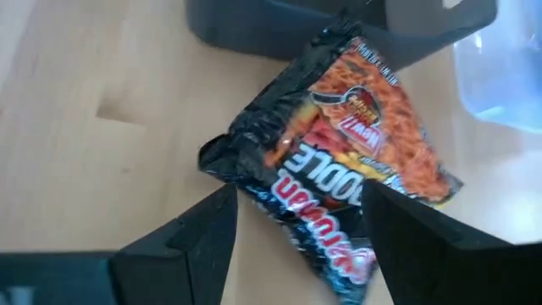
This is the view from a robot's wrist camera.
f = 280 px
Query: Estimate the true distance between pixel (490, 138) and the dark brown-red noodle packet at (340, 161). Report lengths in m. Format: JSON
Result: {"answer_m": 0.211}
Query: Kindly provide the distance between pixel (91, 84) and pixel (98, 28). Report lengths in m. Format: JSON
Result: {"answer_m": 0.039}
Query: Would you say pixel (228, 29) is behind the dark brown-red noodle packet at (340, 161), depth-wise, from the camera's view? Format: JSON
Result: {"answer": true}
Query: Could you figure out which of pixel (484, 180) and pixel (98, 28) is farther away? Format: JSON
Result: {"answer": "pixel (484, 180)"}
